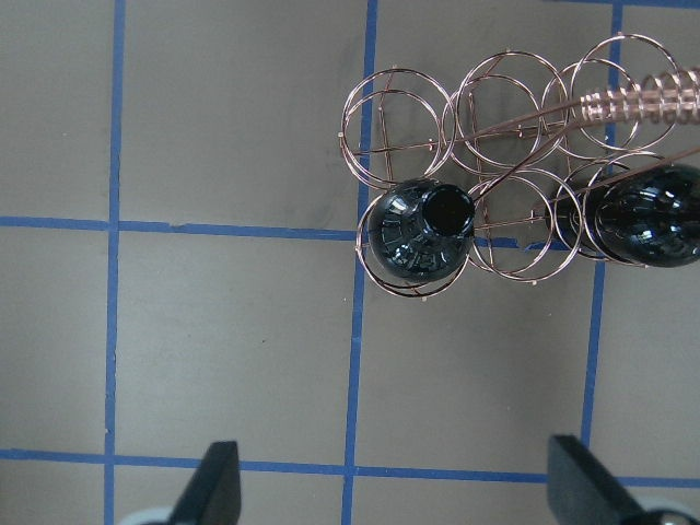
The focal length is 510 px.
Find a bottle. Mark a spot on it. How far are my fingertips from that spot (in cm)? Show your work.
Where the fingertips would meet: pixel (390, 449), depth: about 16.0 cm
Bottle: pixel (421, 221), depth: about 24.8 cm
Ahead = object depth - fingertip depth = 24.8 - 16.0 = 8.8 cm
Right of the fingertips: about 2.1 cm
Down from the fingertips: about -7.9 cm
Distance = sqrt(ahead^2 + right^2 + down^2) = sqrt(8.8^2 + 2.1^2 + (-7.9)^2) = 12.0 cm
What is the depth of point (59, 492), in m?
0.515
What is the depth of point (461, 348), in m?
0.505
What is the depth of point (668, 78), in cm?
17.7
